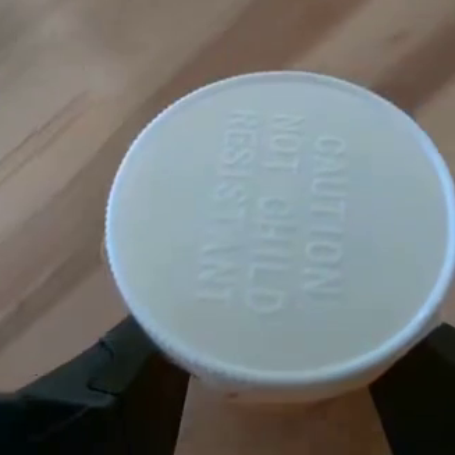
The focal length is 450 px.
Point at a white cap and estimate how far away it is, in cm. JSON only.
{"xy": [283, 240], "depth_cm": 6.1}
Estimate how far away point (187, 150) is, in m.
0.068
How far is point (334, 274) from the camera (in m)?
0.058
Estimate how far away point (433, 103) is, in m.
0.135
